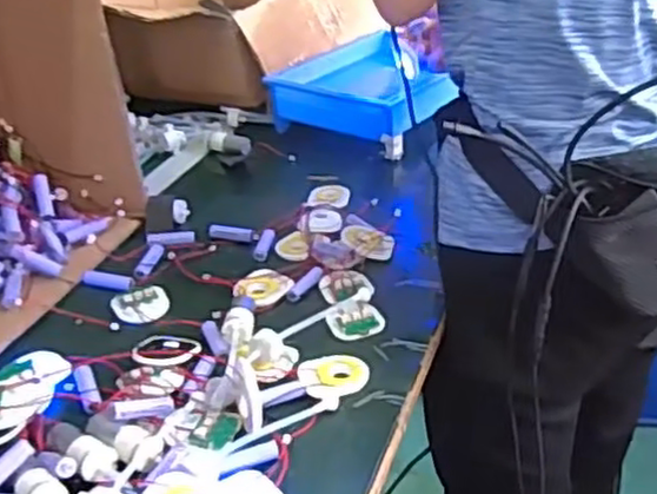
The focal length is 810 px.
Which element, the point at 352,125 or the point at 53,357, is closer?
the point at 53,357

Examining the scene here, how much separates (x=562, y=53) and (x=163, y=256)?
0.465m

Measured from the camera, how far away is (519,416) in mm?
775

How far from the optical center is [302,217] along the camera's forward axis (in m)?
0.924

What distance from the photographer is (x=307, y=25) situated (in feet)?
4.142

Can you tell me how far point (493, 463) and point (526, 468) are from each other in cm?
3.3

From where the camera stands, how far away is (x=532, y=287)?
68.9 cm

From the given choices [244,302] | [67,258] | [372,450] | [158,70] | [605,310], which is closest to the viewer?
[372,450]

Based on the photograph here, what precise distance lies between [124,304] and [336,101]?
0.453 m

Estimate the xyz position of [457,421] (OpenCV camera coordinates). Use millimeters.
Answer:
(127, 172, 780)

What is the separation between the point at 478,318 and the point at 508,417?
4.40 inches

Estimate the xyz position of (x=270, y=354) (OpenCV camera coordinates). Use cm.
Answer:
(-4.9, 9.2, 69.8)

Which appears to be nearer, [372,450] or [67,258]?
[372,450]

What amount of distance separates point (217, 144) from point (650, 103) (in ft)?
2.006

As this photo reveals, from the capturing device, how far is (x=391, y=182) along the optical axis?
1.079 m

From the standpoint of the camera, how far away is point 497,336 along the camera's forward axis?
728 millimetres

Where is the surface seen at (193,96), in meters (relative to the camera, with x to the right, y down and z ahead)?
(-0.201, -0.228, 1.273)

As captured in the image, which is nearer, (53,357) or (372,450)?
(372,450)

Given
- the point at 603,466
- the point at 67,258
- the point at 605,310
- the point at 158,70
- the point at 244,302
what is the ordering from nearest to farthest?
the point at 605,310 → the point at 244,302 → the point at 67,258 → the point at 603,466 → the point at 158,70

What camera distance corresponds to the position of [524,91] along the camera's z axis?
0.677 metres

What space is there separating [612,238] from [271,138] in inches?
26.50

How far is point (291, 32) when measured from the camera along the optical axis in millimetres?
1235

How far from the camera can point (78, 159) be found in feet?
3.138
